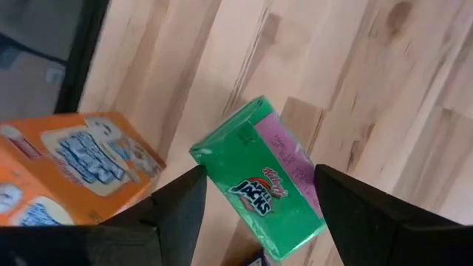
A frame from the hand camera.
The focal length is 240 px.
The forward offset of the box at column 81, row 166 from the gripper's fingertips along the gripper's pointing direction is 29 mm.
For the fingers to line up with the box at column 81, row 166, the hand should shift 105 mm to the left.
